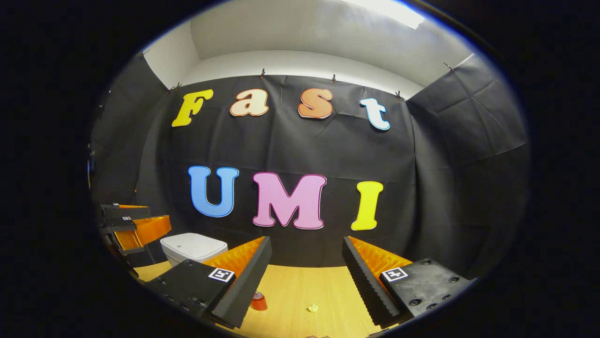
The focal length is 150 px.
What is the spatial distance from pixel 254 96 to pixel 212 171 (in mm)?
532

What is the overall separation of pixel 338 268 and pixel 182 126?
134.8cm

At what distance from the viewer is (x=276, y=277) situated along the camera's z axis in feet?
1.858

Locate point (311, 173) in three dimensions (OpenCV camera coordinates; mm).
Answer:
(40, -4, 690)

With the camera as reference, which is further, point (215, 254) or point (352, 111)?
point (352, 111)

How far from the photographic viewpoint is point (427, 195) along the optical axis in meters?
0.628

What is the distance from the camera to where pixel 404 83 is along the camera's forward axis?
0.864 metres

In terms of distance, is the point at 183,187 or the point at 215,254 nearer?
the point at 215,254

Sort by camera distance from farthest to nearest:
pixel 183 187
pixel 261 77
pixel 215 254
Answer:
pixel 261 77 → pixel 183 187 → pixel 215 254

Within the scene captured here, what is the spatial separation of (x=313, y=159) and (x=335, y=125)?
0.247 m

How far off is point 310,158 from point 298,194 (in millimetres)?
197

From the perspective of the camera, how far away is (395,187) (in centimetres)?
71.3

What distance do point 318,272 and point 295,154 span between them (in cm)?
72.7

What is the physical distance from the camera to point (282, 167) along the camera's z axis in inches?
27.05

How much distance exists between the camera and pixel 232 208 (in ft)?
2.203

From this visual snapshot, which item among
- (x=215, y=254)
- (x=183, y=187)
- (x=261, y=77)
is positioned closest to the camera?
(x=215, y=254)

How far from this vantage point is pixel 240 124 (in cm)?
69.9

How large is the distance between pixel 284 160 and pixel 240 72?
851 millimetres

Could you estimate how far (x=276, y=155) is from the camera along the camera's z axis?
69.2cm

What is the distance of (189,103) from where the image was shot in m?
0.654

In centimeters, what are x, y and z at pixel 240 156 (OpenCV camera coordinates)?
(-31.0, -9.9, 68.7)

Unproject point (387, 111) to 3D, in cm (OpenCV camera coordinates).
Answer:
(54.5, -45.5, 76.7)

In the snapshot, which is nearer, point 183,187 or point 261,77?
point 183,187
